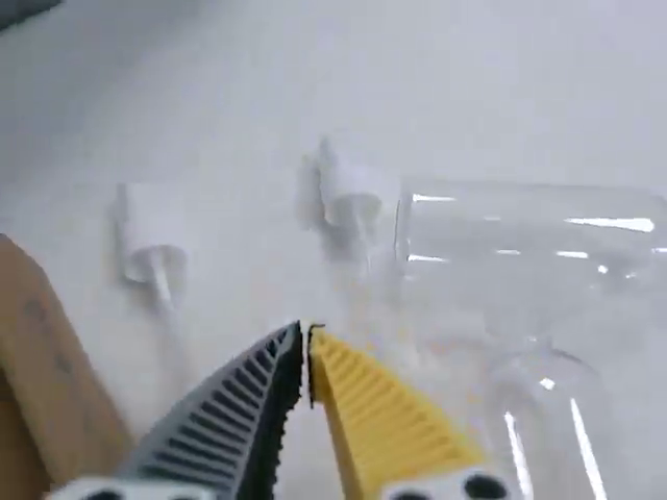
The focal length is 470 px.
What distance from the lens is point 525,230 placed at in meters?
0.188

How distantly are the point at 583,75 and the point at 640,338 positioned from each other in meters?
0.128

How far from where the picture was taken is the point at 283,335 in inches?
5.04

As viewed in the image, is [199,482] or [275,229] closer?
[199,482]

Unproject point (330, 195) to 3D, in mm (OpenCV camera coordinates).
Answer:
(-2, -23, 190)

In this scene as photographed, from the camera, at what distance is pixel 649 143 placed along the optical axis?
8.26 inches

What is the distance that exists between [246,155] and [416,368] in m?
0.111

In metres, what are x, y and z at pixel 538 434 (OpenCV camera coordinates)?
(0.067, 0.061, 0.156)

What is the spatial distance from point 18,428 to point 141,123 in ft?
0.416

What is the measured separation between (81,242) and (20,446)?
0.073 m

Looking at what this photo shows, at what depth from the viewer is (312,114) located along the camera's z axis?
0.691 feet

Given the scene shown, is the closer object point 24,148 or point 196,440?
point 196,440

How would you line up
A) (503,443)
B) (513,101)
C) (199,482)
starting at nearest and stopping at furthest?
(199,482), (503,443), (513,101)

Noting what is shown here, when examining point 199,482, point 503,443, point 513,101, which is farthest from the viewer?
point 513,101

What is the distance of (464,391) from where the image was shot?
0.161 metres

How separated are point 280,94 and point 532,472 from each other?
179 millimetres

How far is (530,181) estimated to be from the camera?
198mm

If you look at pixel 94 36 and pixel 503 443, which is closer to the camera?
pixel 503 443

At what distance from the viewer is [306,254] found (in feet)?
0.594

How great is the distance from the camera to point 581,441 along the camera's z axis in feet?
0.511

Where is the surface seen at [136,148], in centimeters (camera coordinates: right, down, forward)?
(-8.4, -4.3, 20.0)

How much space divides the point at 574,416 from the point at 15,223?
0.706 feet

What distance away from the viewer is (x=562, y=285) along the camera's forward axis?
179 millimetres
